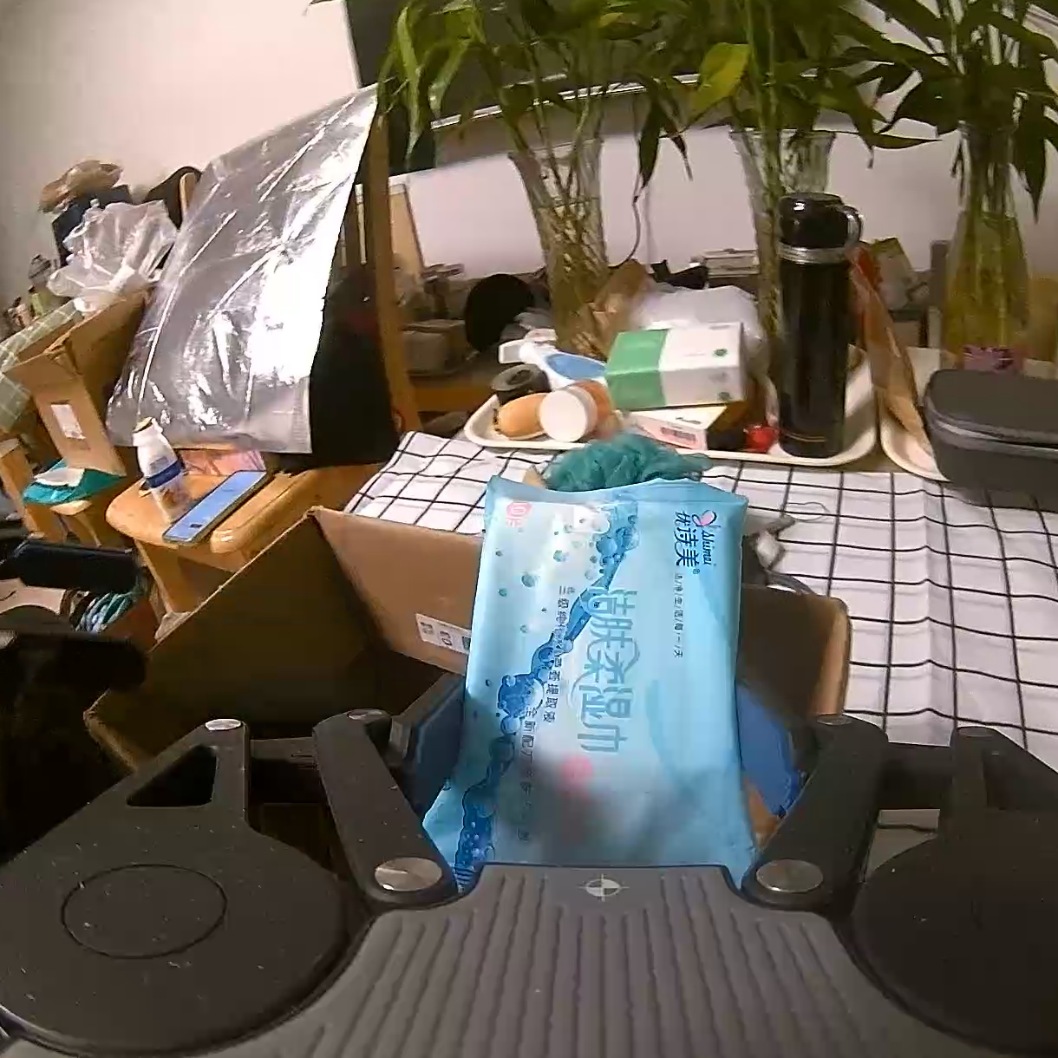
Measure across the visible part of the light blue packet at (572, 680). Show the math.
Actual size: about 5.4 cm
Opposite edges: (466, 683), (733, 677)
Size in the image = sqrt((733 - 466)^2 + (683 - 677)^2) = 267 px
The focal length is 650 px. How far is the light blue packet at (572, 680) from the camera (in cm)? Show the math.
Depth = focal length * actual size / size in the image = 650 * 5.4 / 267 = 13.1 cm
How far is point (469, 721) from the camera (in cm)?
12.5
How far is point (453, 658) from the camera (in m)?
0.316
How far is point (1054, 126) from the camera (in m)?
0.452
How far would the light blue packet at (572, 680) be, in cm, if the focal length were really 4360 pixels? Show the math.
Depth = focal length * actual size / size in the image = 4360 * 5.4 / 267 = 88.2 cm
